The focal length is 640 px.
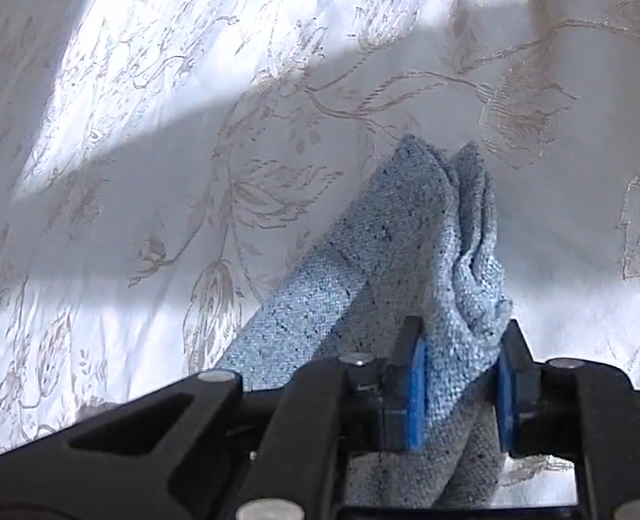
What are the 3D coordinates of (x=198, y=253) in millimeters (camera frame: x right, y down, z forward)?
(-67, -2, 348)

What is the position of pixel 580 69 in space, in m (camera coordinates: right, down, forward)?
(0.095, -0.070, 0.216)

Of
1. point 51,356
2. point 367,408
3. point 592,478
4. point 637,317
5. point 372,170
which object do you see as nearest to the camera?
point 592,478

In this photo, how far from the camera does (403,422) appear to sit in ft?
0.333

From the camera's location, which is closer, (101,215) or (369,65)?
(369,65)

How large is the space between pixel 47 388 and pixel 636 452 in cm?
44.0

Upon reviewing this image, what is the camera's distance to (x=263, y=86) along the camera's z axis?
0.364m

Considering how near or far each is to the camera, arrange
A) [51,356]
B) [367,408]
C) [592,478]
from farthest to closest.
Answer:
1. [51,356]
2. [367,408]
3. [592,478]

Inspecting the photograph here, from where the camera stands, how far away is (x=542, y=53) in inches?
9.11

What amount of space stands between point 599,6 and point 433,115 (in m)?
0.083

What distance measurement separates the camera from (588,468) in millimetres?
66

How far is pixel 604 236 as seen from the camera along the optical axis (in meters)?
0.193

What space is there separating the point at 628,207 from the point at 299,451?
15.8 cm

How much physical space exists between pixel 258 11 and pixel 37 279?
295 mm

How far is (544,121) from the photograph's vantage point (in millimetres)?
223

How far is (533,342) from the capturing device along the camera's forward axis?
0.651ft

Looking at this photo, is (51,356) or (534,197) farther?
(51,356)

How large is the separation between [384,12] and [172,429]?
279mm

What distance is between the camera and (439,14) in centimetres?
28.0

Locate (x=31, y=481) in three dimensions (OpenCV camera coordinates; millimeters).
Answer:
(-34, 26, 65)

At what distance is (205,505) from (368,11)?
0.962 feet

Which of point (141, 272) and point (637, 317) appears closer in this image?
point (637, 317)

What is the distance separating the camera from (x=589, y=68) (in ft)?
0.699
